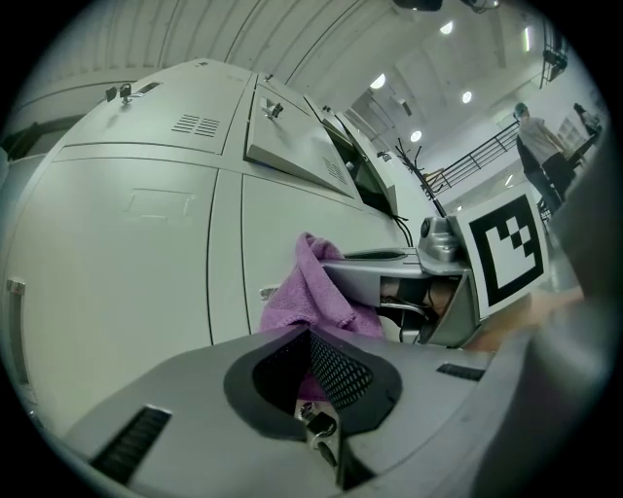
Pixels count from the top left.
- What depth does the camera see the cloth located at column 314, row 289 at, in inches? Number only.
= 4.7
- Check whether the distance from the camera to the surface at column 290, row 182 is below 4 inches. (Y/N)
= N
- the depth at the surface at column 225, row 215, in inches? Number only.
= 5.3
- The surface at column 310, row 337 and the surface at column 367, row 197: which is further from the camera?
= surface at column 367, row 197
- How far into the scene is the surface at column 357, row 255, counting from the camera, in inches? Number only.
= 6.5
